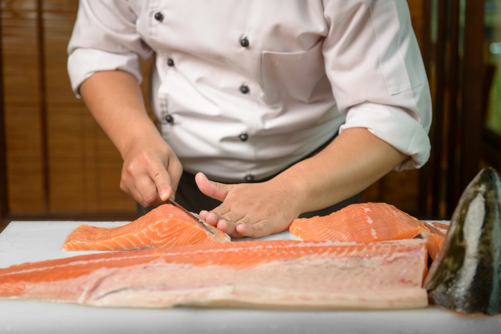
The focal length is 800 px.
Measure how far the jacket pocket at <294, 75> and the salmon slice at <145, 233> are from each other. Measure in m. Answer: 0.42m
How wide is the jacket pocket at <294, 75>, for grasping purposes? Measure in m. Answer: 0.12m
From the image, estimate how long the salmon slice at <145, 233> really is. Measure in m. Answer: 0.24m
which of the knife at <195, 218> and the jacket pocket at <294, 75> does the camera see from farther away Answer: the jacket pocket
